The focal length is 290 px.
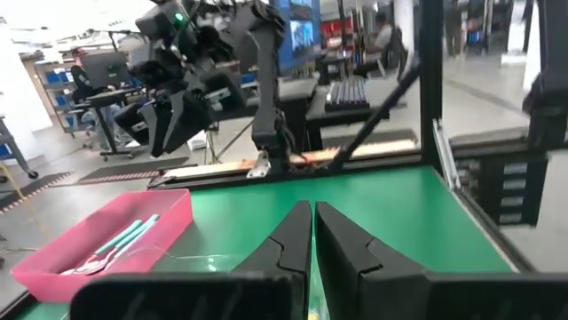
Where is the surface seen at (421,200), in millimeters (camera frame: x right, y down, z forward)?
(255, 71, 542)

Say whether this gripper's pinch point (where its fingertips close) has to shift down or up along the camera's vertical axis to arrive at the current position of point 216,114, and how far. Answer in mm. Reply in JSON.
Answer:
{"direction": "up", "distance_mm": 84}

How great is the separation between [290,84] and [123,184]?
276.5 centimetres

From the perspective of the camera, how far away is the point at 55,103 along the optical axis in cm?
462.4

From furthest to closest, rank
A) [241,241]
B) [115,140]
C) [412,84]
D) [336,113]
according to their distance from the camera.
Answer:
[115,140] → [336,113] → [412,84] → [241,241]

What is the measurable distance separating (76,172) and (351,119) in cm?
427.2

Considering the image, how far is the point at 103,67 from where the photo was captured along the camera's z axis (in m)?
3.82

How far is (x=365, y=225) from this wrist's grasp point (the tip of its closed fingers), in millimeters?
424

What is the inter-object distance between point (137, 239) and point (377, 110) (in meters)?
0.53

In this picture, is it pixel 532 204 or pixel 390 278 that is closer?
pixel 390 278

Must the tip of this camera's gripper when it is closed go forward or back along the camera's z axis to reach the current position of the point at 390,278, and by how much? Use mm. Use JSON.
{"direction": "back", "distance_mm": 61}

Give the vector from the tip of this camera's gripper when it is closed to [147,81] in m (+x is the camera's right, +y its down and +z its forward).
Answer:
(-0.191, -0.125, 0.263)

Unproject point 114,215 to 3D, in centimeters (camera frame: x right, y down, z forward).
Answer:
(-38.4, 11.7, 63.5)

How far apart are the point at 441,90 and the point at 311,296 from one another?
0.48m

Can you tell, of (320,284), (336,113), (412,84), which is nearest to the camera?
(320,284)

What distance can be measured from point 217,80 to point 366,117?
0.77m

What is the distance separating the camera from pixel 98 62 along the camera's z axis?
377.6 centimetres

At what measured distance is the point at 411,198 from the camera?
55.5cm

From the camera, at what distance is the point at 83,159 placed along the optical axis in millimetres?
4467

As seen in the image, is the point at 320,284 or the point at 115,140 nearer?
the point at 320,284

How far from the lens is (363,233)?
7.7 centimetres

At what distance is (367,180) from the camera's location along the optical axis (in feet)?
2.13

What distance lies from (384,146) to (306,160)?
8.40 inches

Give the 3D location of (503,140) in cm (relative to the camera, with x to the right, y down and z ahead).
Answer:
(51.5, -5.2, 67.5)

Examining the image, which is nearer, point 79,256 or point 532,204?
point 79,256

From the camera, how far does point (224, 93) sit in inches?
14.49

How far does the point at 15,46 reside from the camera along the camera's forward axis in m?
4.24
